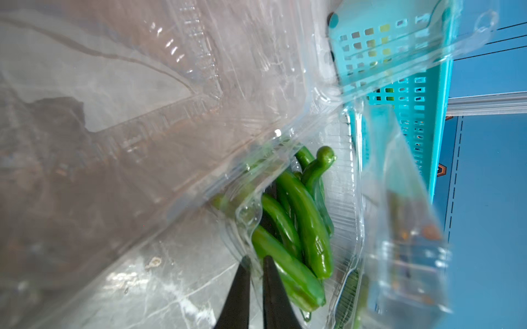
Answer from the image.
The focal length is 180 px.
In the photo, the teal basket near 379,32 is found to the right of the gripper.
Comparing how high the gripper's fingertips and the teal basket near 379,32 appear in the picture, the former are lower.
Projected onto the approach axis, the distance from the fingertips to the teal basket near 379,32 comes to 15.4 cm.
